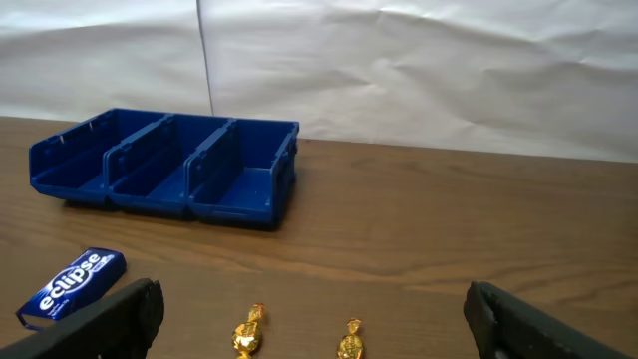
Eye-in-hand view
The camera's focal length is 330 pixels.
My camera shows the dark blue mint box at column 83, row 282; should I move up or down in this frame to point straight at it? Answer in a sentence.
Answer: In the wrist camera image, pointing straight at the dark blue mint box at column 83, row 282 requires the gripper to move down.
